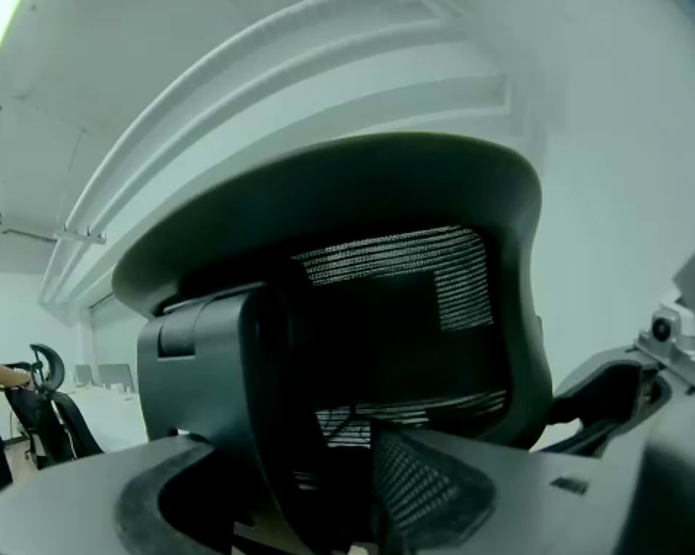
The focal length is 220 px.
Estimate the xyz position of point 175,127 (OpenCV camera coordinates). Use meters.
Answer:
(-0.724, -0.716, 0.728)

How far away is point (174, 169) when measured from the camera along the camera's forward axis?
95.9 cm

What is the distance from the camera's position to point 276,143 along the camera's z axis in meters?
0.980

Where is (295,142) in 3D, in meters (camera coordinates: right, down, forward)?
(-0.233, -0.671, 0.995)

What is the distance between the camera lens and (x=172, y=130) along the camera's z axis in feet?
2.410

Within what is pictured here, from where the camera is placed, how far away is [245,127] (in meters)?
0.910

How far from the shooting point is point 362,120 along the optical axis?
37.16 inches

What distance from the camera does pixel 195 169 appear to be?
100.9 cm

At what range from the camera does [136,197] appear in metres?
1.029

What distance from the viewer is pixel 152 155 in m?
0.790

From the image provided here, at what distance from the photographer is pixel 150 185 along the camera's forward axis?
995mm

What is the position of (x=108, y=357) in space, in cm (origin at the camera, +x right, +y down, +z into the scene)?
(-289.8, 87.9, 161.8)
